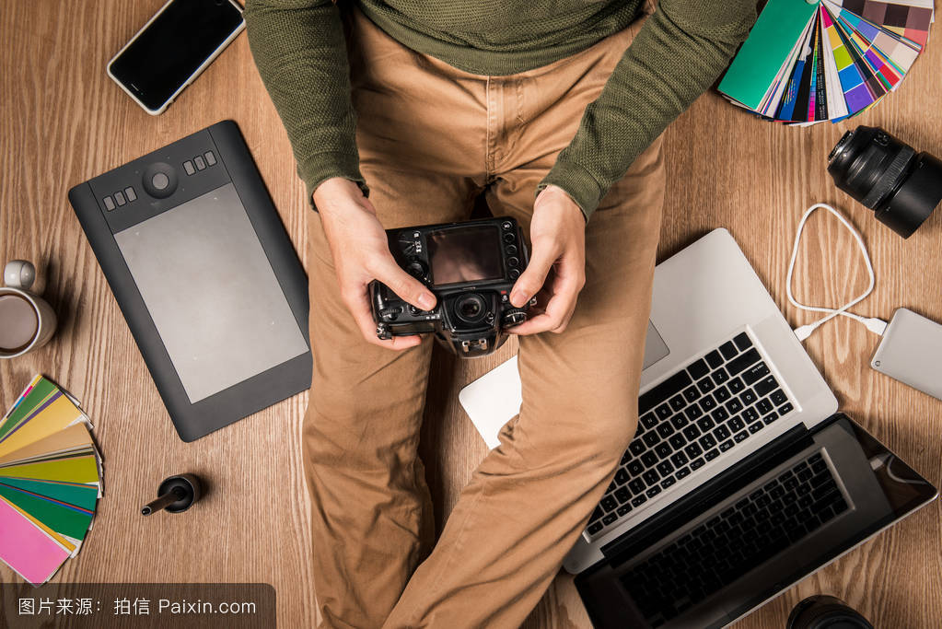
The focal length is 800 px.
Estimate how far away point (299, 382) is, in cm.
97.7
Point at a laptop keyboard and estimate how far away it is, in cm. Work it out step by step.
Location: (691, 425)
Endpoints: (586, 529), (761, 361)
Size in pixels = sqrt((761 - 586)^2 + (529 - 361)^2) = 243 px
True size: about 28.1 cm
Distance from the camera = focal length * true size / size in pixels = 800 * 28.1 / 243 = 92.5 cm
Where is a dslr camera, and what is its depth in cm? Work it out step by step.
Location: (456, 285)
Endpoints: (375, 320), (526, 250)
Size in pixels = sqrt((526 - 375)^2 + (320 - 250)^2) = 166 px
True size: about 15.3 cm
Distance from the camera = focal length * true size / size in pixels = 800 * 15.3 / 166 = 73.7 cm
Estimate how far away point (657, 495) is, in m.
0.919
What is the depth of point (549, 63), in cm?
81.8
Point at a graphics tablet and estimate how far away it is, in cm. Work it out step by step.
Location: (202, 276)
Endpoints: (159, 149), (250, 412)
Size in pixels = sqrt((250 - 159)^2 + (412 - 149)^2) = 278 px
True size: about 33.8 cm
Distance from the camera = focal length * true size / size in pixels = 800 * 33.8 / 278 = 97.3 cm
